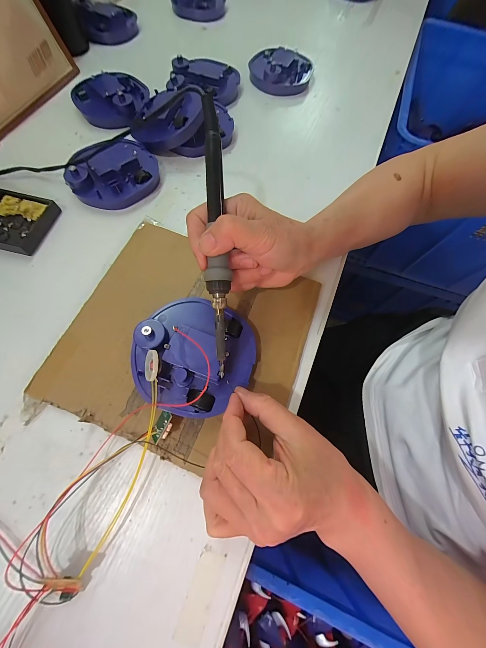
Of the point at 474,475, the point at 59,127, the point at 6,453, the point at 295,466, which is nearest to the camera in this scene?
the point at 295,466

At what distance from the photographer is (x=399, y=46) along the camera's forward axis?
58.9 cm

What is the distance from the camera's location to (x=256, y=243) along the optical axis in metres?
0.180

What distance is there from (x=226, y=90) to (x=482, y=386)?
511 millimetres

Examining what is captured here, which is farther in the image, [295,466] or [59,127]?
[59,127]

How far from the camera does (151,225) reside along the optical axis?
0.941ft

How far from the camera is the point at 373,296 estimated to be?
821 millimetres

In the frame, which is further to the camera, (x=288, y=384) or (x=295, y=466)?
(x=288, y=384)

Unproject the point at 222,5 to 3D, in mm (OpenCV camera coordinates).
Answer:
(-43, -663, 502)

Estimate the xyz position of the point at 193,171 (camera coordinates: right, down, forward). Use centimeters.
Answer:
(-6.8, -21.2, 33.5)

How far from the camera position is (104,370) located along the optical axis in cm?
22.7

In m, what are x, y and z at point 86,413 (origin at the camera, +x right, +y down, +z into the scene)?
(-0.138, 0.079, 0.212)

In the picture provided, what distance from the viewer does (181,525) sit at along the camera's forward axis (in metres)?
0.193

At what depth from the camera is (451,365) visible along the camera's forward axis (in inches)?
8.62

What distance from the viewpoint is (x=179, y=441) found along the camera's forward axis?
0.689 feet

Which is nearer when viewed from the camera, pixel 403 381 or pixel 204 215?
pixel 204 215

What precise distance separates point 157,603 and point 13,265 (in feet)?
1.129

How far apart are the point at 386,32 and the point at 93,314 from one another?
2.959 ft

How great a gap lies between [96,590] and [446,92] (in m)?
1.199

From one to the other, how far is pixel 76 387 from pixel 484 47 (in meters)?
1.172

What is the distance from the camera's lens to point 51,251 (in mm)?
276

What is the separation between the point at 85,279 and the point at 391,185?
1.148 ft

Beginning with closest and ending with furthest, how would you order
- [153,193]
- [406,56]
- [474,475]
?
1. [474,475]
2. [153,193]
3. [406,56]
